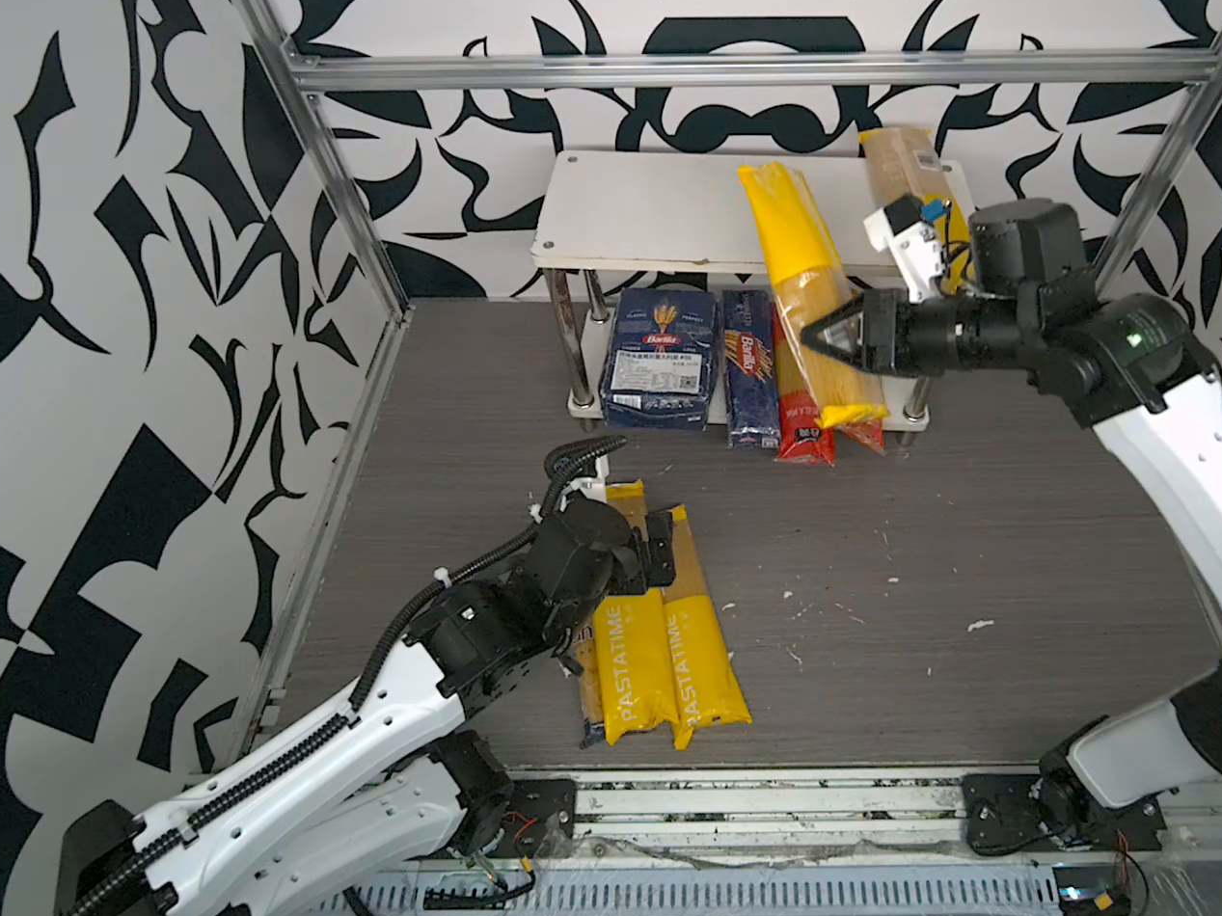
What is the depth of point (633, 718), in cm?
77.7
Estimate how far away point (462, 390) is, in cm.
120.3
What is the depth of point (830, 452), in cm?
95.2
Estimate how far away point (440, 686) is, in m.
0.49
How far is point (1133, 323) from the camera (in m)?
0.46
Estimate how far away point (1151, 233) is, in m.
1.12
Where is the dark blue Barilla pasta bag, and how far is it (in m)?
(659, 342), 0.996 m
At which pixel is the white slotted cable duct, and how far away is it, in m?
(525, 892), 0.709 m
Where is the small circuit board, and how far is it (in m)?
(1095, 897), 0.712 m
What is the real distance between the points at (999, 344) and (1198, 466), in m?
0.15
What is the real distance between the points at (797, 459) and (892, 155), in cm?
39.1
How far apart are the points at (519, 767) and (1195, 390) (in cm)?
73.5
